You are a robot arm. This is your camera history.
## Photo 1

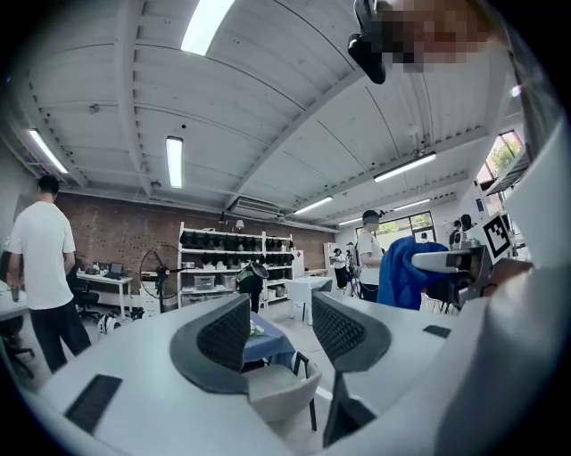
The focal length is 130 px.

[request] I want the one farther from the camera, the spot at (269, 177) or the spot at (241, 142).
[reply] It's the spot at (269, 177).
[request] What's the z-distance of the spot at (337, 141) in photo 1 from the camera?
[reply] Maybe 1.76m.
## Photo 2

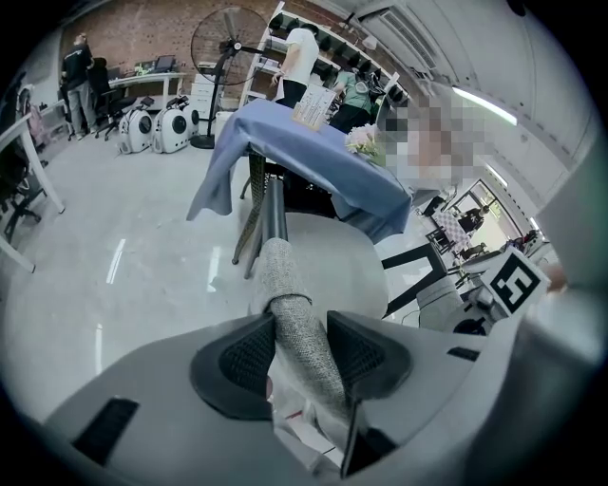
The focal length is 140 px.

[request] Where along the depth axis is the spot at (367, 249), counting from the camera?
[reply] I'd say 0.49m.
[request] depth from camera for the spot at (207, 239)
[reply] Roughly 0.72m.
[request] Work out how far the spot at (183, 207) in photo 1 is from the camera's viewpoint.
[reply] It's roughly 2.93m from the lens.
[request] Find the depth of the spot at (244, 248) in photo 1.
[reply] The camera is 3.22m from the spot at (244, 248) in photo 1.
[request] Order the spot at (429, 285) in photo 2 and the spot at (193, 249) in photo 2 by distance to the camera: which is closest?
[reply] Closer: the spot at (429, 285) in photo 2
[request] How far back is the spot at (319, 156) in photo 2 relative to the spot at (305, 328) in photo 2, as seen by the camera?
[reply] Roughly 0.20m farther from the camera.
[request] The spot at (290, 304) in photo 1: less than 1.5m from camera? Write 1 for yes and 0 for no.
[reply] 0
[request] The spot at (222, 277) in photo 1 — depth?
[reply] Looks like 2.91m.
